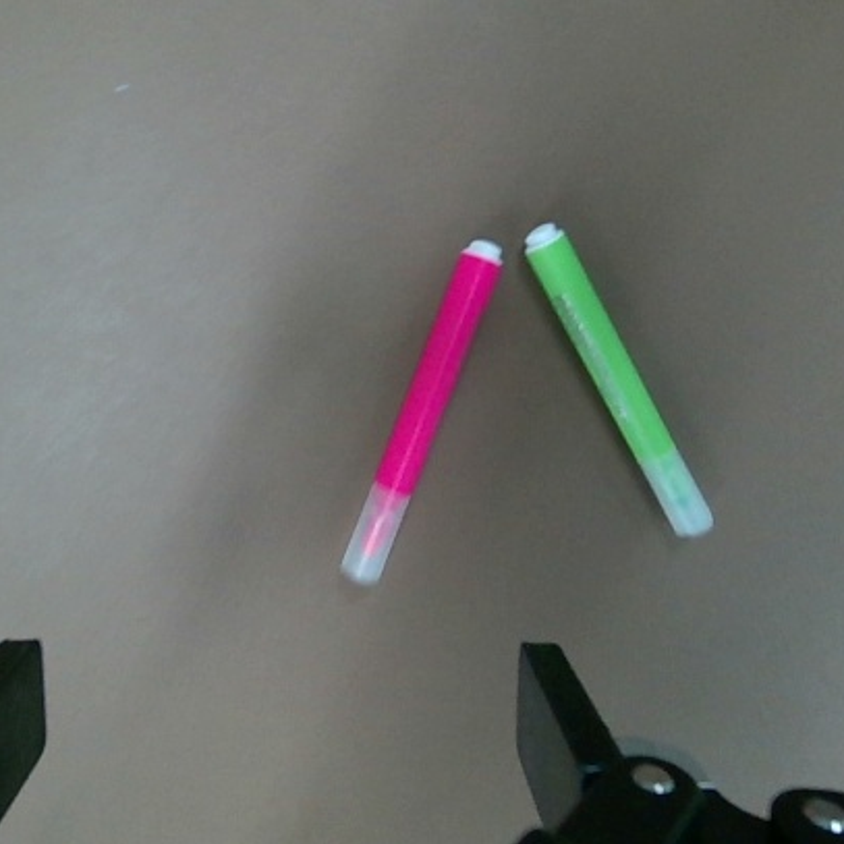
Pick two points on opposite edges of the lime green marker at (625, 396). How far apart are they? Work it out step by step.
Real size ≈ 13.4 cm
Edge pixels: (538, 229), (697, 534)
Apparent size = √((697 − 538)² + (534 − 229)²) = 344 px
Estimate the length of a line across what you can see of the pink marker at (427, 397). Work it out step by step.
Real size ≈ 13.7 cm
Edge pixels: (355, 582), (488, 242)
Apparent size = √((488 − 355)² + (582 − 242)²) = 365 px
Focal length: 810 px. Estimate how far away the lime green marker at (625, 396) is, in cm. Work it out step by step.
Distance = focal length × real size / apparent size = 810 × 13.4 / 344 = 31.6 cm
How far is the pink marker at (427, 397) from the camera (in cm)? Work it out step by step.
Distance = focal length × real size / apparent size = 810 × 13.7 / 365 = 30.4 cm
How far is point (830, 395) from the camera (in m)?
0.316
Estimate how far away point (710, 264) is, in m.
0.307
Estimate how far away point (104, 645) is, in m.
0.305
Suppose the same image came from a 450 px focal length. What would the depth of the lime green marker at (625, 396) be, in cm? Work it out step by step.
Distance = focal length × real size / apparent size = 450 × 13.4 / 344 = 17.5 cm
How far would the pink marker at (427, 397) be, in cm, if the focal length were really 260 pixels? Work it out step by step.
Distance = focal length × real size / apparent size = 260 × 13.7 / 365 = 9.8 cm
